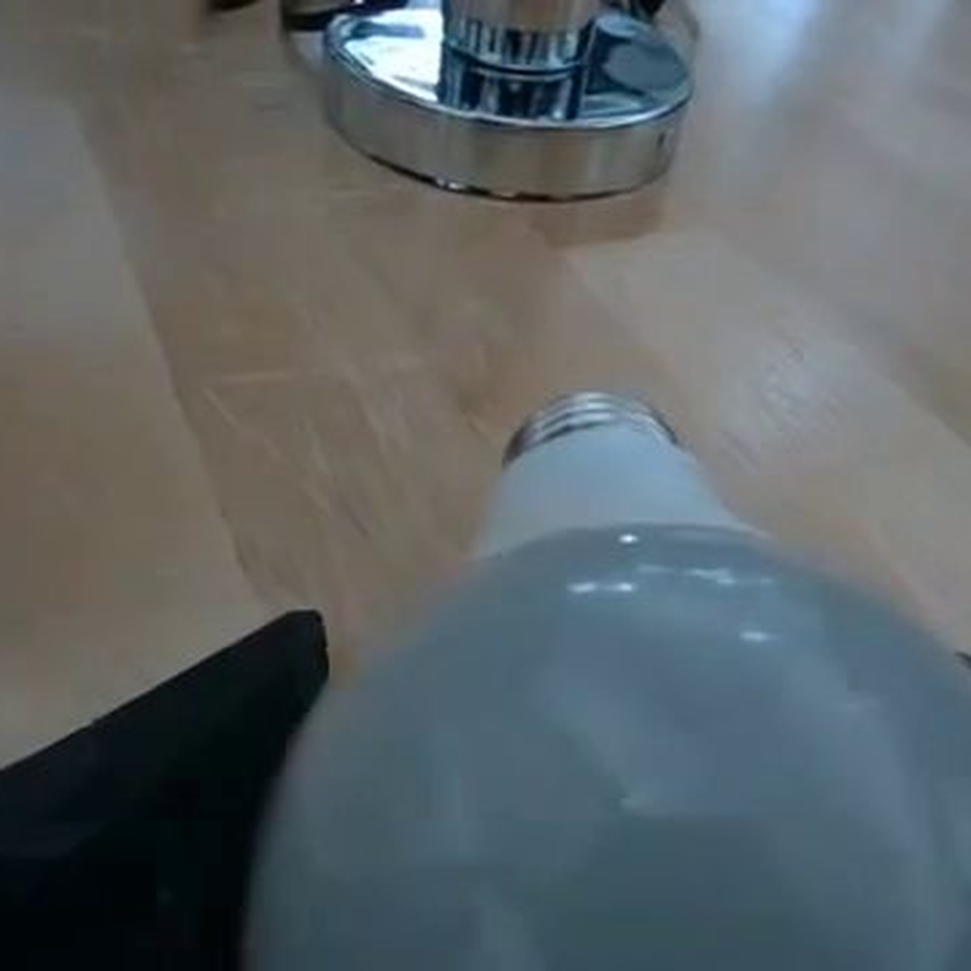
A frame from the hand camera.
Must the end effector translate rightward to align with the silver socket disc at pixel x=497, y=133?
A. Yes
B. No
B.
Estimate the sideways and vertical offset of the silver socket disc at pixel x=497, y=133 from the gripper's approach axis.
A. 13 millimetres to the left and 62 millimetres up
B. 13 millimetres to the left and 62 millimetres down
A.
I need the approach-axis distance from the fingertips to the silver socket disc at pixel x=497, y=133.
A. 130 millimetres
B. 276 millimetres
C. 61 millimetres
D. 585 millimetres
A.
